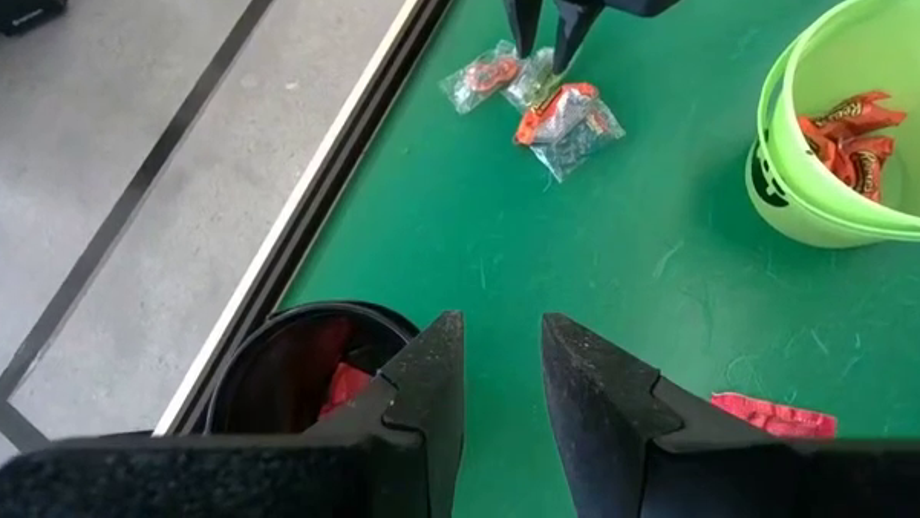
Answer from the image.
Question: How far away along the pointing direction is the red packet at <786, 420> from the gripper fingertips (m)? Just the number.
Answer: 0.179

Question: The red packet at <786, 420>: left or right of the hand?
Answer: right

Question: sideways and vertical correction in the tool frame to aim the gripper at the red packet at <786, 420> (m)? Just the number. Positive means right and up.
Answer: [0.212, -0.170]

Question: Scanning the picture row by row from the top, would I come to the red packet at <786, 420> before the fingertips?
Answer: no

